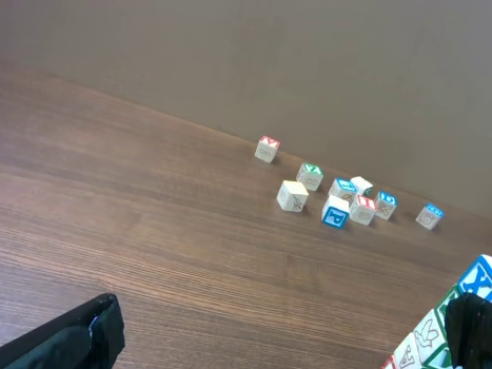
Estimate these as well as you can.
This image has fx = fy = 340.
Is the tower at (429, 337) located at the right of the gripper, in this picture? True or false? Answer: true
